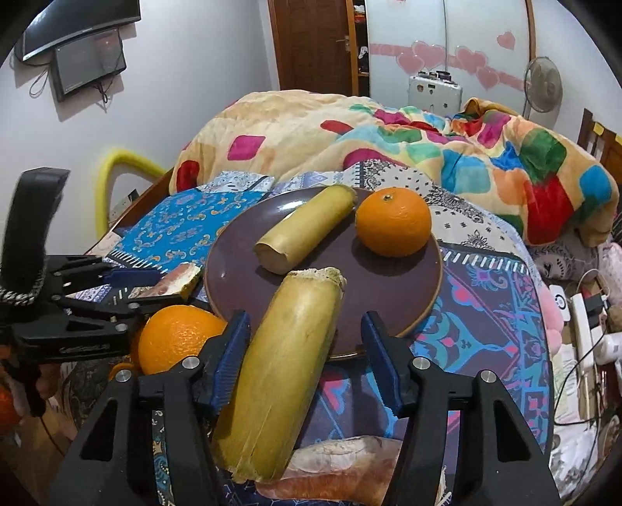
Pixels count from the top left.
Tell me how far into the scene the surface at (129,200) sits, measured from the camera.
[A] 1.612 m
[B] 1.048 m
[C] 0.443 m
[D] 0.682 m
B
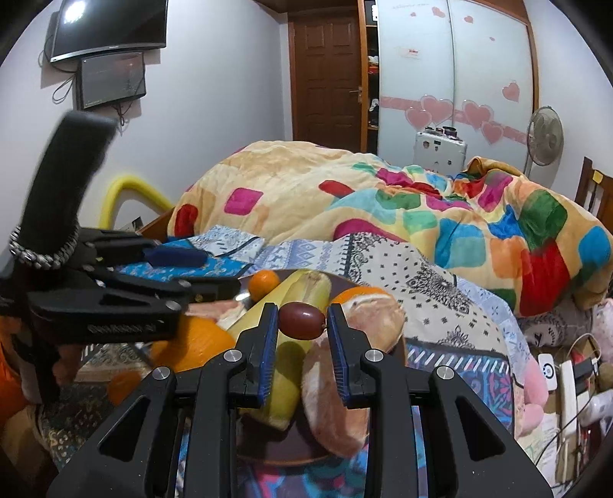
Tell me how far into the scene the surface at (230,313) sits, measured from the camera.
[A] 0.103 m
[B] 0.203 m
B
